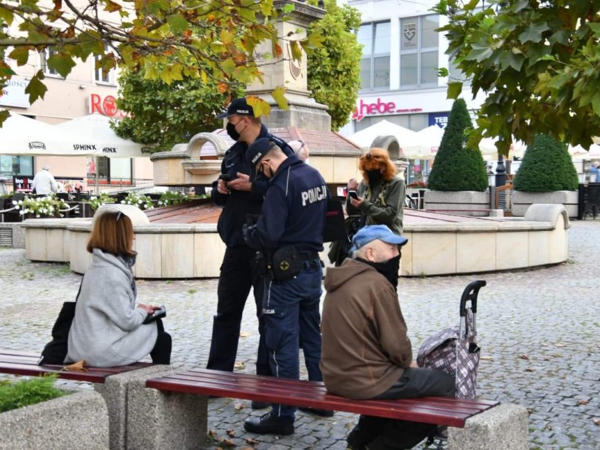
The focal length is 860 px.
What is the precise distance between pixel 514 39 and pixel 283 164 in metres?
1.48

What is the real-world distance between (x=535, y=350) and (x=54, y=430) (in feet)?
15.1

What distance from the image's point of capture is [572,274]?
12.6 metres

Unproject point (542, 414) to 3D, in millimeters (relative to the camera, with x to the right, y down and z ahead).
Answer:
(1518, 1183, 5359)

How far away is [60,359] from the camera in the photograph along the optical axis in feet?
16.2

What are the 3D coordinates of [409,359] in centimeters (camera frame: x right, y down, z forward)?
(53, 65, 417)

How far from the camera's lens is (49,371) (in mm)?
4704

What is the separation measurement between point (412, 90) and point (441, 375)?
4356 cm

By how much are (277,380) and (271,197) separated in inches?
40.8

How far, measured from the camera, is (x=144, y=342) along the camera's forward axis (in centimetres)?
506

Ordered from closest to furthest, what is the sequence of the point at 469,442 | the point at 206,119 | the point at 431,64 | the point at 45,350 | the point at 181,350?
the point at 469,442 < the point at 45,350 < the point at 181,350 < the point at 206,119 < the point at 431,64

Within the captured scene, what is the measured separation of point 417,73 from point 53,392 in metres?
44.1

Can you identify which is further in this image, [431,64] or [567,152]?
[431,64]

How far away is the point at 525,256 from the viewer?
498 inches

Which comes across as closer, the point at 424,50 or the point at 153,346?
the point at 153,346

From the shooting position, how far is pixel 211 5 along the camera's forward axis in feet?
17.5

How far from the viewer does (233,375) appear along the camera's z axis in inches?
185

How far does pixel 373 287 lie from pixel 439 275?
7894 millimetres

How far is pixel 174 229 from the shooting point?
10946 mm

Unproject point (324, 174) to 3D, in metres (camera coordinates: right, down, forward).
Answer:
(0.35, -0.74, 12.47)

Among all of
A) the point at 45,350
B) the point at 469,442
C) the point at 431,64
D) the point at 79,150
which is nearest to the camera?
the point at 469,442

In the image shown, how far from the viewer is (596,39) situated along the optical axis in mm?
4652

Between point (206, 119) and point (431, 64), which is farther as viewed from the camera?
point (431, 64)
